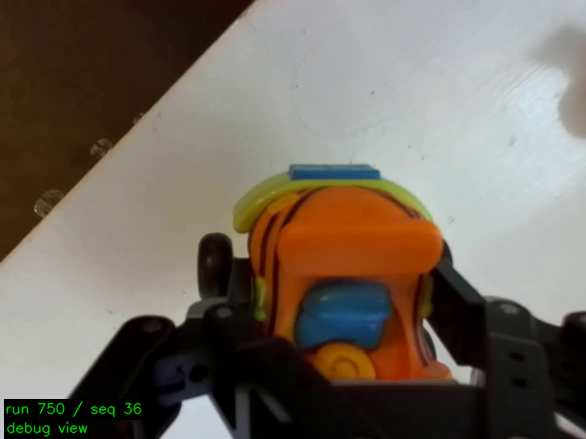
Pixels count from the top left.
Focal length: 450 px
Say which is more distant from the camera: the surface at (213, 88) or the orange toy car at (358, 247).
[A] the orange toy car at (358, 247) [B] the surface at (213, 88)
B
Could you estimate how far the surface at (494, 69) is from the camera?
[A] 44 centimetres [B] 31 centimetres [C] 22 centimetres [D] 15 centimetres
C
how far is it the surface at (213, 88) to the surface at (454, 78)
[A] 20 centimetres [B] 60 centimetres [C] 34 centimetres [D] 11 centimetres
D
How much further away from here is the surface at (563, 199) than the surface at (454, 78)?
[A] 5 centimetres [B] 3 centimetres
B
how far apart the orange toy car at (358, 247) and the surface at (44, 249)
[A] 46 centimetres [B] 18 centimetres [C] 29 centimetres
B
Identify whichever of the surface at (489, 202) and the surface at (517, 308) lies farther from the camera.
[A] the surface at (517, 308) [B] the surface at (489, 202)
B
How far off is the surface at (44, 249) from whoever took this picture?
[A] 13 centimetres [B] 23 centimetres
B
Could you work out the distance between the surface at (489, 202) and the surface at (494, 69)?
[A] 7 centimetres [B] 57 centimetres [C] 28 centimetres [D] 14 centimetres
A
